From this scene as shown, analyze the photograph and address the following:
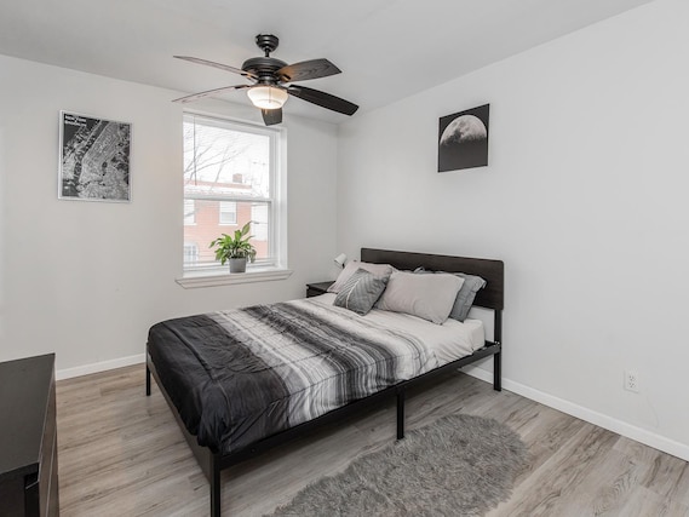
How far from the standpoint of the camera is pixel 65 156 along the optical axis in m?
3.02

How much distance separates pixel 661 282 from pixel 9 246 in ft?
14.5

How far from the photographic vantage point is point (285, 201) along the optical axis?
4.26 meters

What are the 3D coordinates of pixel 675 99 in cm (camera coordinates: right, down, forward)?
(181, -87, 204)

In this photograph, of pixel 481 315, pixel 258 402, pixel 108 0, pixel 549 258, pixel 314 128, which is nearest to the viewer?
pixel 258 402

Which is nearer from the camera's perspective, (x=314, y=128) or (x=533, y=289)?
(x=533, y=289)

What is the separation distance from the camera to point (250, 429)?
164cm

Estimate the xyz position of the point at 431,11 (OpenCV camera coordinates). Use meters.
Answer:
(0.52, -1.46, 2.21)

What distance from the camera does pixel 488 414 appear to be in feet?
8.32

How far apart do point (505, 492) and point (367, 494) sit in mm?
664

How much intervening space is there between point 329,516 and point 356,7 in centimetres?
265

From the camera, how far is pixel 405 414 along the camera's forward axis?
252 centimetres

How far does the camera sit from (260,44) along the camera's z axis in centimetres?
247

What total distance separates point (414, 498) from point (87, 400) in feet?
7.85

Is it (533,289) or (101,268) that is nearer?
(533,289)

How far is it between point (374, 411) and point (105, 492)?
1.56m

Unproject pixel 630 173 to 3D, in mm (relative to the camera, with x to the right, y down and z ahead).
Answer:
(1707, -506, 2222)

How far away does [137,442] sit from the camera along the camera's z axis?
2209 mm

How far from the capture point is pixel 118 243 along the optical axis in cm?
329

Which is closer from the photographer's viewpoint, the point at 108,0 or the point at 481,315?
the point at 108,0

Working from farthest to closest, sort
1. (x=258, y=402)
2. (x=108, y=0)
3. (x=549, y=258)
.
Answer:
(x=549, y=258)
(x=108, y=0)
(x=258, y=402)

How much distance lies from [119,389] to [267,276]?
1.73 meters

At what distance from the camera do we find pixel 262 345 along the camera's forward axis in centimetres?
223
